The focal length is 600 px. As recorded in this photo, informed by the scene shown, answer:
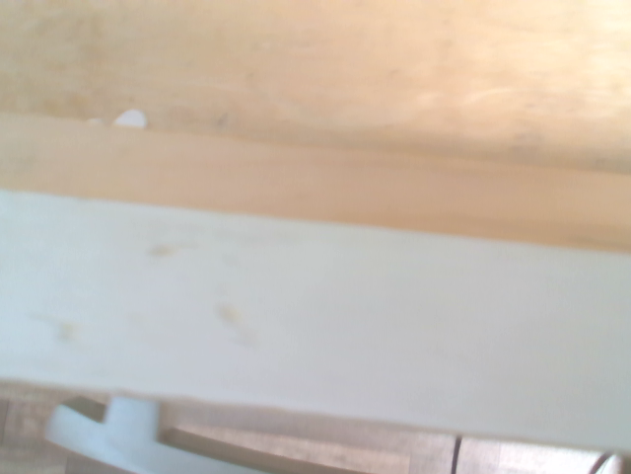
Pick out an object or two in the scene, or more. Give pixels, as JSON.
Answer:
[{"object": "handle", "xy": [109, 435]}]

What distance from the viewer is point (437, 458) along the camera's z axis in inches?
33.69

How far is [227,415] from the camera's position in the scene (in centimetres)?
87.6

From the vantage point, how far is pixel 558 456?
848mm

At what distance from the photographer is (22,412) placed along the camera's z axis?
2.932ft

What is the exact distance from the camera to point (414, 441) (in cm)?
86.0

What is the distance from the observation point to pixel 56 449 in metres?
0.88
